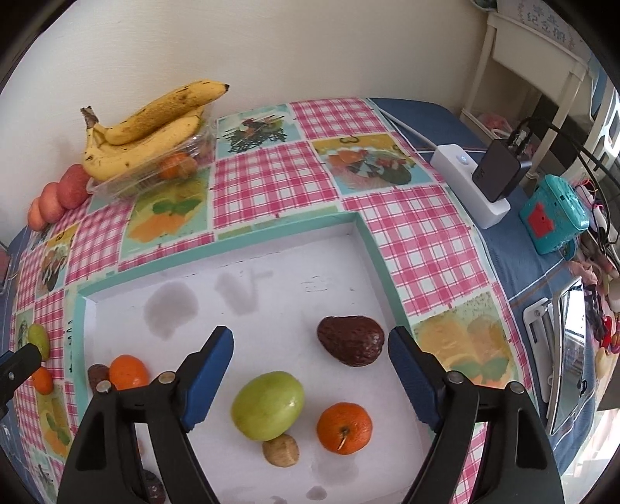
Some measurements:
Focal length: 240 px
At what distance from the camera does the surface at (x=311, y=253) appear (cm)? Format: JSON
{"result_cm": 19.8}

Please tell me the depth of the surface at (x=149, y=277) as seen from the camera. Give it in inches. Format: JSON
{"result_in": 7.1}

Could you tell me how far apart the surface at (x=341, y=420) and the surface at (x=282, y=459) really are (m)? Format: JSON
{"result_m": 0.048}

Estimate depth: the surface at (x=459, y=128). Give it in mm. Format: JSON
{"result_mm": 317}

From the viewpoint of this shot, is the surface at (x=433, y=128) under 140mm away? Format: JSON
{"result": false}

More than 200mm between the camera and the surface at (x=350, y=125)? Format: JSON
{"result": true}

